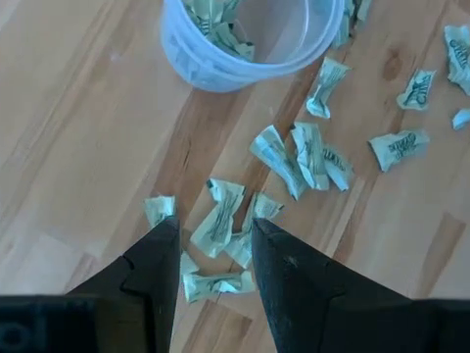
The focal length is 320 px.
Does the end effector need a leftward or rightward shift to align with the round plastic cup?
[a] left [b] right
b
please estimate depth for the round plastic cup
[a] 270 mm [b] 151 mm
a
